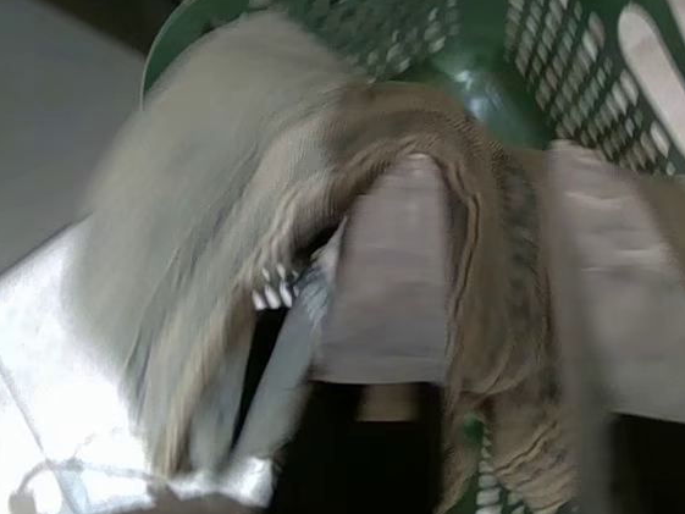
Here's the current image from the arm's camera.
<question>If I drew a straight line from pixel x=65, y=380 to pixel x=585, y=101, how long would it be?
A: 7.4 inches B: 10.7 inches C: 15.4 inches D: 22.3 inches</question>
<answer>D</answer>
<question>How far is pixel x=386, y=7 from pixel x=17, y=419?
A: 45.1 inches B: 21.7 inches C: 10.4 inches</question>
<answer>B</answer>
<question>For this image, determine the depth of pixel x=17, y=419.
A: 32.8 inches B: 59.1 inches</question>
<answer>A</answer>
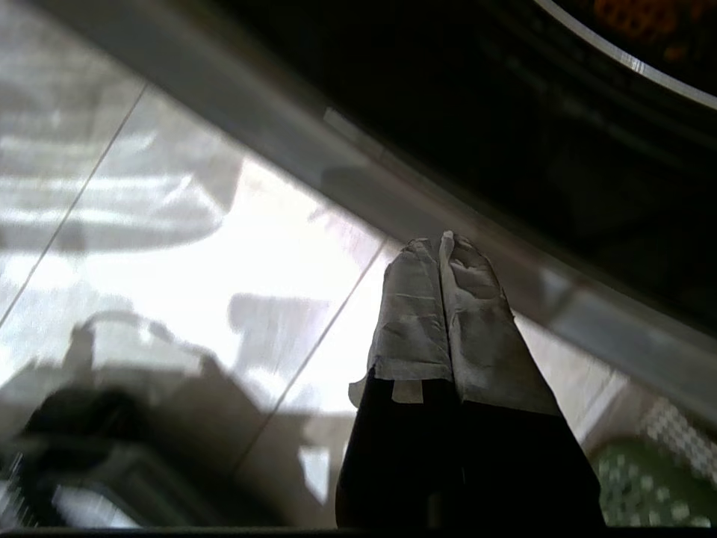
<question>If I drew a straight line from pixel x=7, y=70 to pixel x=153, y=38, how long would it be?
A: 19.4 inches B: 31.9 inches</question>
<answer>A</answer>
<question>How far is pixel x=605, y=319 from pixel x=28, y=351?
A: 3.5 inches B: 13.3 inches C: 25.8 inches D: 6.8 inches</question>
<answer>C</answer>
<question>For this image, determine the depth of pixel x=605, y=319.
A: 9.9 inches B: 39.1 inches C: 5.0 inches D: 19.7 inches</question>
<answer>A</answer>
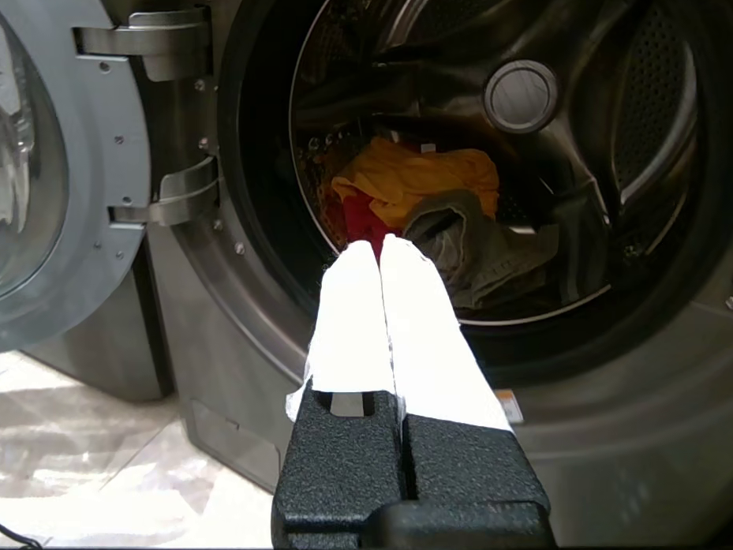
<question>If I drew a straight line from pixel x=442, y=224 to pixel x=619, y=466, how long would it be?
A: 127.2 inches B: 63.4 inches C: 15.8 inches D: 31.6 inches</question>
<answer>C</answer>
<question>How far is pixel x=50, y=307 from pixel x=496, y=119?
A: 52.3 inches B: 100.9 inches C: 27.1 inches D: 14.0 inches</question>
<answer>C</answer>
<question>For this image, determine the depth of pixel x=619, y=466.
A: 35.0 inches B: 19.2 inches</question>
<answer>B</answer>
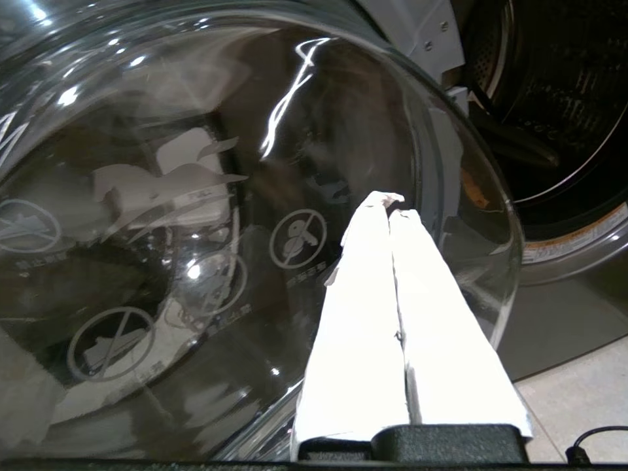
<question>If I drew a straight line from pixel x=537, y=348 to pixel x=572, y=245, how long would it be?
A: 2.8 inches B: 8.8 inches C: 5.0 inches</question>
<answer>B</answer>
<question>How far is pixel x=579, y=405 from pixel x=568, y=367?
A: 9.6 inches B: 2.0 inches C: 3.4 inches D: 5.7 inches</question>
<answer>C</answer>
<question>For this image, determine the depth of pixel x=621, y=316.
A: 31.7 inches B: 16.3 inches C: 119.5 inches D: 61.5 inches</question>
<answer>A</answer>
